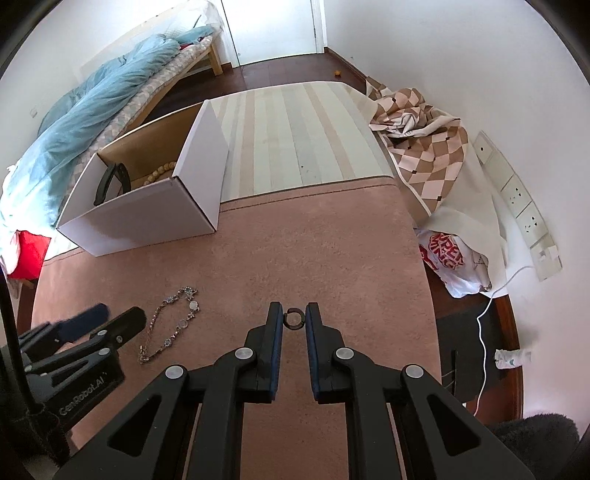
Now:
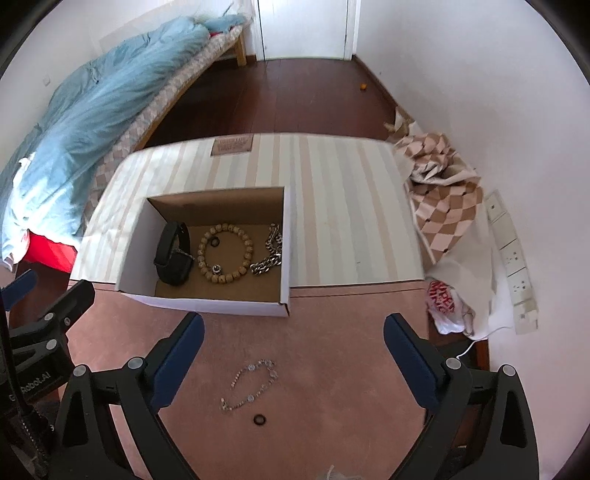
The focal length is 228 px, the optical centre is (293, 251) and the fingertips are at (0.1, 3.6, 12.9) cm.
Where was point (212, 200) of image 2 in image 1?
[147, 137]
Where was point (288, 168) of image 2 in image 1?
[234, 112]
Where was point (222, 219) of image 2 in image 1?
[164, 161]
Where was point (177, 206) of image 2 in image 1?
[121, 154]
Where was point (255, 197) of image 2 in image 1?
[181, 121]
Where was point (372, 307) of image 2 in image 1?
[322, 207]
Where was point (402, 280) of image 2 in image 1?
[360, 177]
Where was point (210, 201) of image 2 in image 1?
[147, 139]
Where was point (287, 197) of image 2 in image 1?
[203, 105]
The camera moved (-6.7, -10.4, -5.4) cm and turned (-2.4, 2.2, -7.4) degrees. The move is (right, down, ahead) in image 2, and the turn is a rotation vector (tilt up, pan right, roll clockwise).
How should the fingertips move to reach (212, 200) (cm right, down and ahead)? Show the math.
In image 1: (147, 137)
Lens distortion: too large to triangulate
Depth by eye ≈ 24.1 cm
Right of the camera ≈ -9.0 cm
Down from the camera ≈ -5.7 cm
Offset = (right, down, depth) − fingertips = (-9.0, -5.7, 24.1) − (0.1, 3.6, 12.9) = (-9.1, -9.3, 11.2) cm
Between the fingers? no
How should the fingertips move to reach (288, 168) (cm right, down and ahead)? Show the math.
In image 1: (234, 112)
Lens distortion: too large to triangulate
Depth by eye ≈ 33.1 cm
Right of the camera ≈ -0.7 cm
Down from the camera ≈ -12.5 cm
Offset = (right, down, depth) − fingertips = (-0.7, -12.5, 33.1) − (0.1, 3.6, 12.9) = (-0.8, -16.1, 20.2) cm
Between the fingers? no
